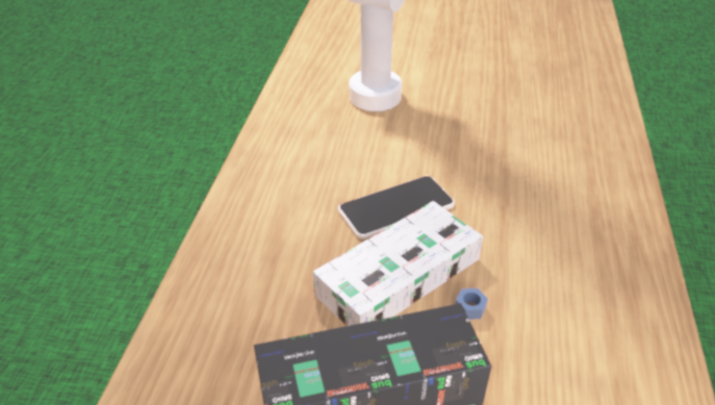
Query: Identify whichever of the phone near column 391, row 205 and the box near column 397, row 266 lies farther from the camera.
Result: The phone
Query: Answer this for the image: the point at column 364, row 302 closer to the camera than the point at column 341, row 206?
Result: Yep
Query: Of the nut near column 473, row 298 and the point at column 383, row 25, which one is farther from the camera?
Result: The point at column 383, row 25
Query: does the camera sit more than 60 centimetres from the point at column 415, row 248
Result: Yep
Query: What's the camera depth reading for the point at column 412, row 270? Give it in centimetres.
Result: 75.5 centimetres
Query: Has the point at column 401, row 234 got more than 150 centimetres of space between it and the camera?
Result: Nope
